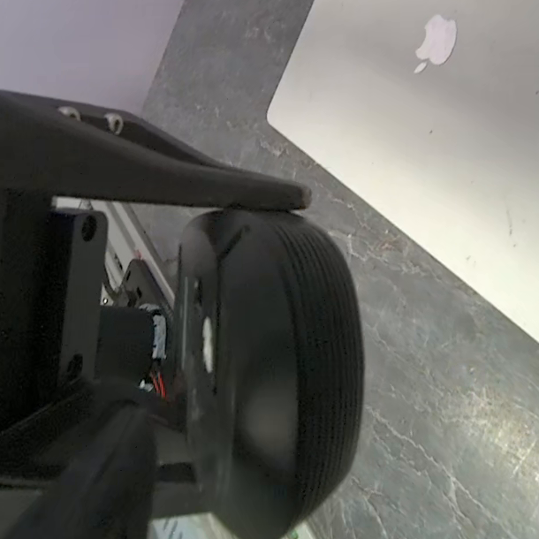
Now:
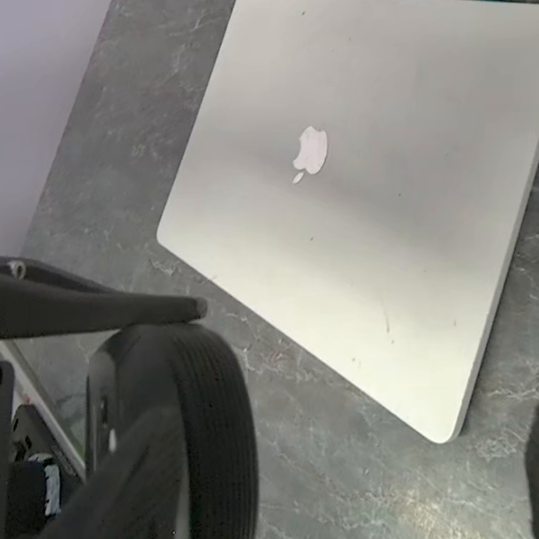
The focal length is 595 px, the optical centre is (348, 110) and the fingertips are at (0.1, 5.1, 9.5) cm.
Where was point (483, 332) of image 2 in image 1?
out of view
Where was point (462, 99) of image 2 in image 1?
out of view
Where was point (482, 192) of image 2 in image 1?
out of view
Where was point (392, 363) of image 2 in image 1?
[512, 267]
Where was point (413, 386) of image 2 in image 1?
[534, 293]
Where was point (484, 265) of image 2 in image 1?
out of view
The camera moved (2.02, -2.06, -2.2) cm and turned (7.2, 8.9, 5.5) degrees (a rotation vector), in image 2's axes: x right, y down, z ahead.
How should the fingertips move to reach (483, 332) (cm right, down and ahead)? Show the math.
In image 1: out of view, so can't triangulate
Depth ≈ 28.4 cm
Right of the camera ≈ 6.5 cm
Down from the camera ≈ 9.9 cm
From the fingertips = (right, down, depth) − fingertips = (6.5, 9.9, 28.4) − (0.1, 5.1, 9.5) = (6.4, 4.8, 18.9) cm
Would closing now pinch that exact spot? no
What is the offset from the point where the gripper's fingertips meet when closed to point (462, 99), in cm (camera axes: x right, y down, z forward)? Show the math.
In image 1: out of view, so can't triangulate
Depth ≈ 33.0 cm
Right of the camera = (x − centre x) × depth / focal length = (462 − 348) × 33.0 / 595 = 6.3 cm
Down from the camera = (y − centre y) × depth / focal length = (99 − 110) × 33.0 / 595 = -0.6 cm
From the fingertips = (right, down, depth) − fingertips = (6.3, -0.6, 33.0) − (0.1, 5.1, 9.5) = (6.2, -5.7, 23.5) cm
Would closing now pinch that exact spot? no
